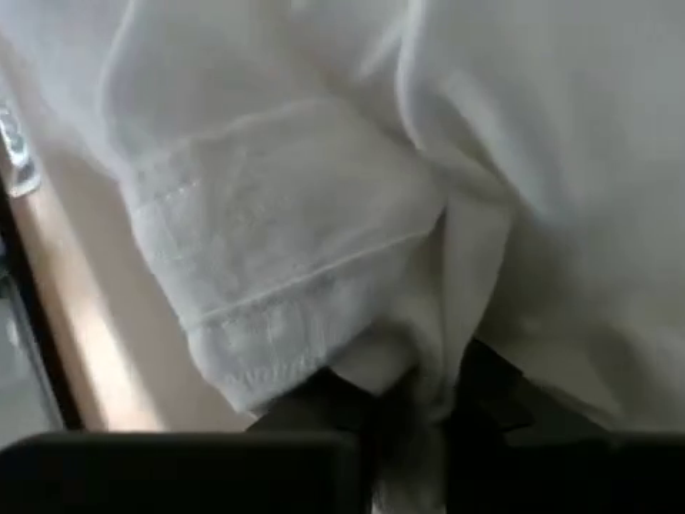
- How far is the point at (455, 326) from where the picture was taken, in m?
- 0.08 m from the camera.
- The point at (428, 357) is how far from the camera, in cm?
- 8 cm or so.
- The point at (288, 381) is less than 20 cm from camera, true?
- yes
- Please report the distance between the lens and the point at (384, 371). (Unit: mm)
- About 77 mm.
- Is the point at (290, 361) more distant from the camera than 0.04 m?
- yes
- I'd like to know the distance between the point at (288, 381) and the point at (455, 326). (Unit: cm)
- approx 3 cm
